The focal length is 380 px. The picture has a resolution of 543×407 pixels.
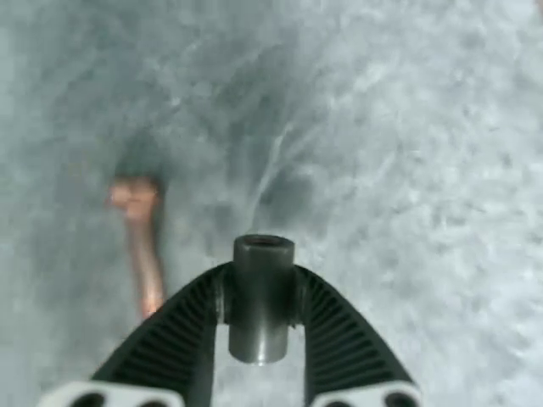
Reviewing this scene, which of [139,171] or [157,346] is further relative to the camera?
[139,171]

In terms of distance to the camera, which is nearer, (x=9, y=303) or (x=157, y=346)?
(x=157, y=346)

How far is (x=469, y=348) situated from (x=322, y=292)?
0.277ft

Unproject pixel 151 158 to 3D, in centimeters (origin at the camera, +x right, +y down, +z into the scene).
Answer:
(-4.9, -1.7, 14.5)

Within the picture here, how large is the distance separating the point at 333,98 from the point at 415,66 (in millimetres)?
30

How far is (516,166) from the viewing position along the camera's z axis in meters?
0.142

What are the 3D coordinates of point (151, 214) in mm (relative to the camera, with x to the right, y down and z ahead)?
(-50, 4, 146)

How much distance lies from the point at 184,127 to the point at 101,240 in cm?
5.6

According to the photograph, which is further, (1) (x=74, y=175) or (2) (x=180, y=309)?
(1) (x=74, y=175)

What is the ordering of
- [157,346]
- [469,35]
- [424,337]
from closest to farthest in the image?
[157,346] → [469,35] → [424,337]

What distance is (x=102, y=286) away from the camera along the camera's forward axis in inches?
6.07

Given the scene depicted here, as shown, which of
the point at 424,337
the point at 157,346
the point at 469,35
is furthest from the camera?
the point at 424,337

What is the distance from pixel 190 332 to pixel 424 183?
0.099m

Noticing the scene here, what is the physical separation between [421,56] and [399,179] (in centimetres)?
4.4

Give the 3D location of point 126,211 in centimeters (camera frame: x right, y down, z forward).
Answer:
(-5.8, 0.3, 14.4)

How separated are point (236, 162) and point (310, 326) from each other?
0.070m

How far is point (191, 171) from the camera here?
14.5 cm

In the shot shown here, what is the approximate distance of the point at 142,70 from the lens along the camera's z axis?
0.456 ft

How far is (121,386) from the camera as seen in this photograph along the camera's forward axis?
2.85 inches

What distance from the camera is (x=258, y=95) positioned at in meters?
0.139

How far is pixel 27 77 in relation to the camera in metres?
0.140

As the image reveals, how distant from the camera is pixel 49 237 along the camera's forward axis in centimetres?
15.1

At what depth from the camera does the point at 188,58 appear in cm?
13.8
